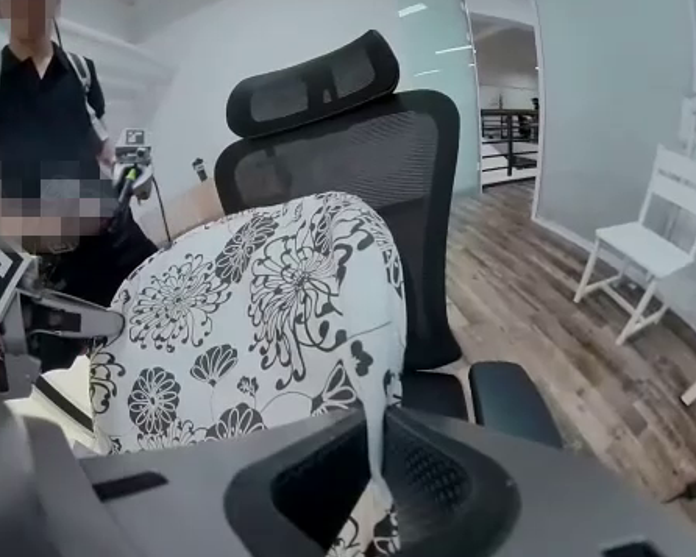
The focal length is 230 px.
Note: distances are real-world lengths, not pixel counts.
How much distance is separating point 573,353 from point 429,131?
3.570 feet

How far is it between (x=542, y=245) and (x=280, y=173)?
1.825 m

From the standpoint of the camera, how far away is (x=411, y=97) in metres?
0.355

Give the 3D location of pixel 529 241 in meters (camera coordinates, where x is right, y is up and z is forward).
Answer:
(1.373, 0.307, 1.485)

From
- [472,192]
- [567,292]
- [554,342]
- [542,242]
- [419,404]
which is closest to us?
[419,404]

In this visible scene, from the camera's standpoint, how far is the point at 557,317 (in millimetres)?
905

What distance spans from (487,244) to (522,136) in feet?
7.264

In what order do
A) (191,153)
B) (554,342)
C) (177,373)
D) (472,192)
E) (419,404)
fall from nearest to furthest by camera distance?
(177,373) → (419,404) → (554,342) → (191,153) → (472,192)

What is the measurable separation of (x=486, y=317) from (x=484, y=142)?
2.591 meters

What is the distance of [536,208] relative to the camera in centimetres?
162.4

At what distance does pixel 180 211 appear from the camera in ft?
5.109

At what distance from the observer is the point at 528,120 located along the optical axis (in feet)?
7.399

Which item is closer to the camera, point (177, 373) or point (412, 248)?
point (177, 373)

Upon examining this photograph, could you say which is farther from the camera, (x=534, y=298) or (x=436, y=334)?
(x=534, y=298)

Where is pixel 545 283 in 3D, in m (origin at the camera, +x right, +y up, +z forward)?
(1.158, -0.013, 1.113)

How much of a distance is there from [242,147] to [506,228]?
199.0 centimetres

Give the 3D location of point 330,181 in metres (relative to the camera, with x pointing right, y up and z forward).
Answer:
(-0.036, 0.183, 0.433)

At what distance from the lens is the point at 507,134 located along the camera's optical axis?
2.356 m

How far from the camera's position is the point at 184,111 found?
169.2cm

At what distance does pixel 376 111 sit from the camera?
379 mm

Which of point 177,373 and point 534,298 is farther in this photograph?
point 534,298

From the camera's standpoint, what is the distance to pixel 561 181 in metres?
1.296

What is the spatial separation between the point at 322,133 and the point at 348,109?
0.066 meters
